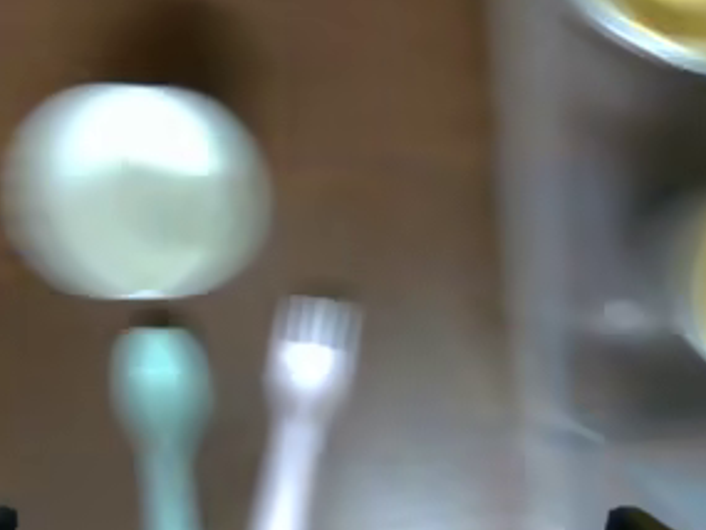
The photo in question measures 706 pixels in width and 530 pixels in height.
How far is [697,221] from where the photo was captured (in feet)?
1.188

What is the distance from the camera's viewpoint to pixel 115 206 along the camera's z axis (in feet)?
0.912

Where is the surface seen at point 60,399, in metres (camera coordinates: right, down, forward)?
(-0.139, 0.064, 0.371)

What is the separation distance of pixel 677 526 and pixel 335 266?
194mm

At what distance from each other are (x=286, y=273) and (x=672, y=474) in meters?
0.196

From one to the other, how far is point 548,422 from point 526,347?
0.116 feet

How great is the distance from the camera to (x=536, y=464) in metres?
0.372

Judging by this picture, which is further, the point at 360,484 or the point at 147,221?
the point at 360,484

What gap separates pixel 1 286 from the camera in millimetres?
367

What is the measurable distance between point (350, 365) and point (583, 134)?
5.69 inches

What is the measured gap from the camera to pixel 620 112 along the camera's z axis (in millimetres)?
359

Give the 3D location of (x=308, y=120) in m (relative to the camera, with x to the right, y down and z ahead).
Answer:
(-0.021, -0.065, 0.360)

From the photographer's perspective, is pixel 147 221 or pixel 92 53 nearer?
pixel 147 221

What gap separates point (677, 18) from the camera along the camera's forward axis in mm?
305

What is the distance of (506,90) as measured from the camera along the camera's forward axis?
1.176 feet

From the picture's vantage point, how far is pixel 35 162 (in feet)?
0.918

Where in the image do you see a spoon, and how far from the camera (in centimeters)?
[157,489], 37.2 centimeters
